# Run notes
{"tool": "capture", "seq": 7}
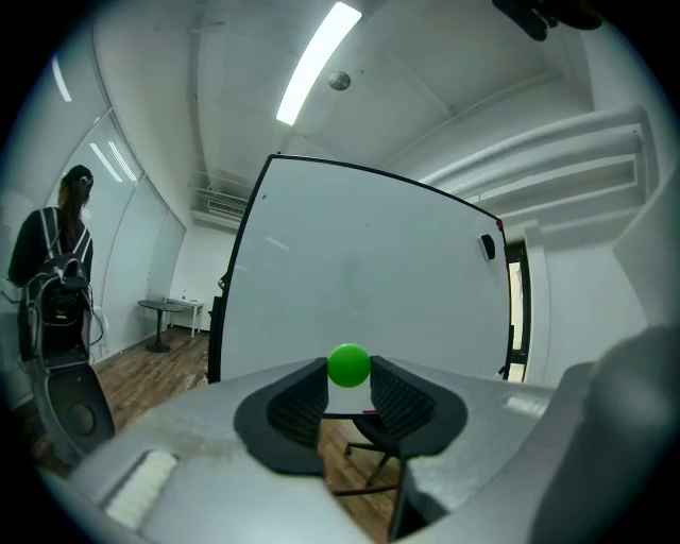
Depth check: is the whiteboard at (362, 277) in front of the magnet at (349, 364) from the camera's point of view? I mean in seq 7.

No

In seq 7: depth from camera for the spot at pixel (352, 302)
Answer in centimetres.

48.7

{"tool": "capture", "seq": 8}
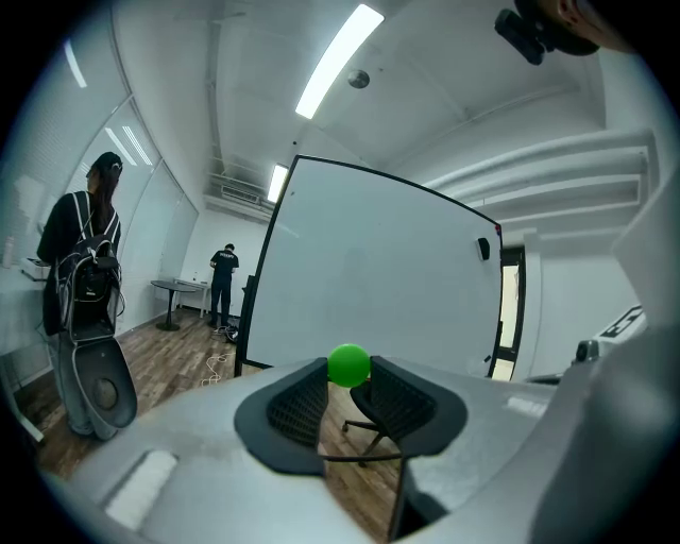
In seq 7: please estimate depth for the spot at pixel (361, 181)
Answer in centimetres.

57.5

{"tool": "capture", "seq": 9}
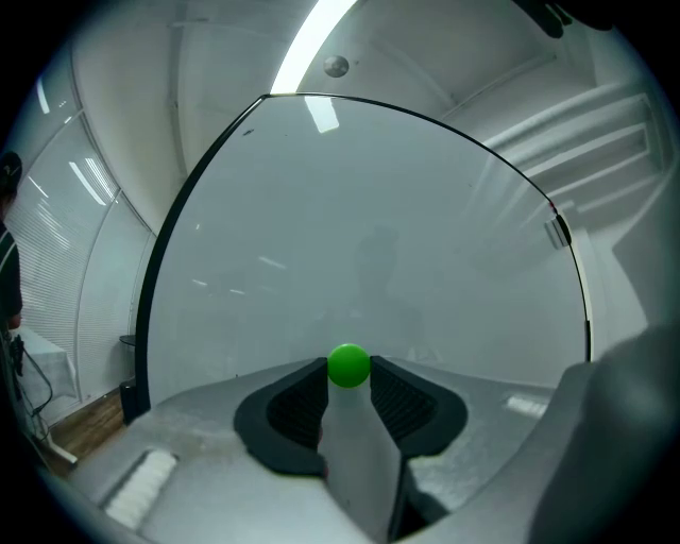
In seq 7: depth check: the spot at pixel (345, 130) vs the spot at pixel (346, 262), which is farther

spot at pixel (345, 130)

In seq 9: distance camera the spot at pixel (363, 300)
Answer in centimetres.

12.3

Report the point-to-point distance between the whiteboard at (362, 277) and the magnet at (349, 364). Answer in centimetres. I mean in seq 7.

40.6

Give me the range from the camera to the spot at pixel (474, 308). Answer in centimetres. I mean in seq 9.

13.6

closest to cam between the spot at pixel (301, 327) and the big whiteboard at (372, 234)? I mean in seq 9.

spot at pixel (301, 327)

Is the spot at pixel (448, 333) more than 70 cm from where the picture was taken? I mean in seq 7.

No

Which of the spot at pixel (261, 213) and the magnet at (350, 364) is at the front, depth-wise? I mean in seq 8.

magnet at (350, 364)

